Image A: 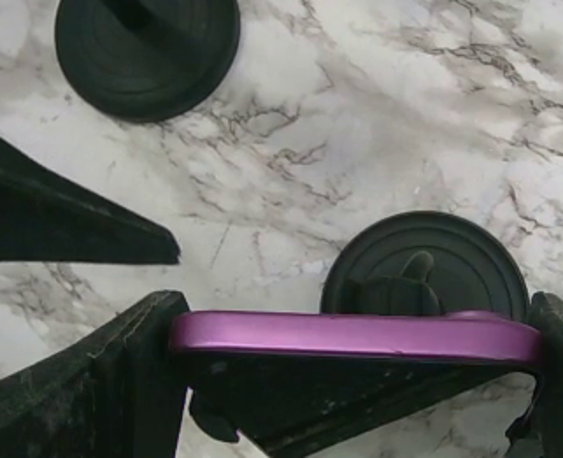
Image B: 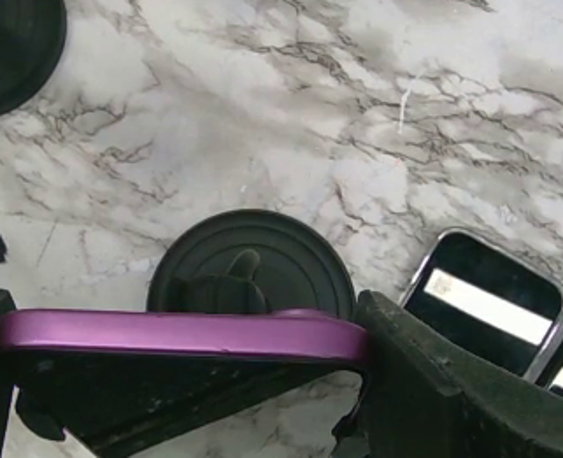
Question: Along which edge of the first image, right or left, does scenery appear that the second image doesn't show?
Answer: Left

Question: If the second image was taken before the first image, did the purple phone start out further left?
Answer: Yes

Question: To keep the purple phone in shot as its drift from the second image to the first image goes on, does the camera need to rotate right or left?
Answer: Right

